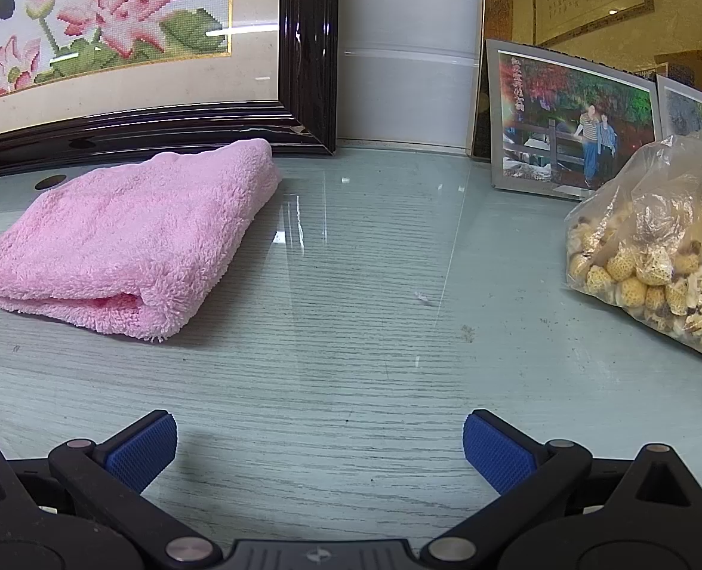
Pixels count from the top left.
> Of the two, point (x=562, y=390) and point (x=344, y=5), which is closest to the camera?
Point (x=562, y=390)
> Of the two, point (x=136, y=471) and point (x=110, y=108), which is closest to the camera?
Point (x=136, y=471)
> Of the two, point (x=598, y=218) and point (x=187, y=157), which is closest to the camera?
Point (x=598, y=218)
> Estimate depth: point (x=418, y=302). Give it in mm. Roughly is fine.
224 mm
> In three-dimensional space, how far apart are point (x=418, y=302) and point (x=187, y=157)? Give it in mm. Roughly is fine.
199 mm
> Calculate the distance from point (x=562, y=390) to point (x=344, y=5). Give it in mm. Roughly is fine.
389 mm
